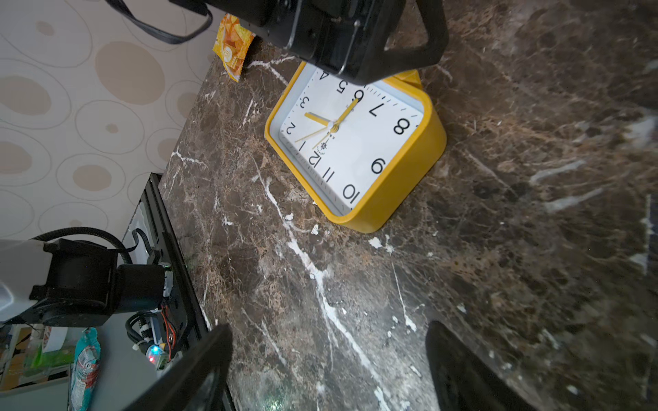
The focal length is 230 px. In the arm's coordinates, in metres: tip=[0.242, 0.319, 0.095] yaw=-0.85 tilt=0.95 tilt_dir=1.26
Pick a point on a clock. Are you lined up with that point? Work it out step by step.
Clock: at (357, 140)
Going straight down, the gripper lands at: (400, 314)
Offset right in the image ≈ -0.019 m
Offset up in the image ≈ 0.127 m
Image right, in the arm's axes = (cos(yaw), sin(yaw)) = (cos(-0.85), sin(-0.85)) = (0.660, -0.751)
Image up, in the arm's axes = (-sin(yaw), cos(yaw)) = (0.751, 0.660)
Move = offset right × image right + offset up × image up = -0.019 × (0.660, -0.751) + 0.127 × (0.751, 0.660) = (0.083, 0.098) m
Target = tip + move = (0.242, 0.319) + (0.083, 0.098) = (0.325, 0.417) m
Distance to move = √(0.083² + 0.098²) = 0.128 m
Lined up (within 0.02 m)? 0.128 ≥ 0.02, so no
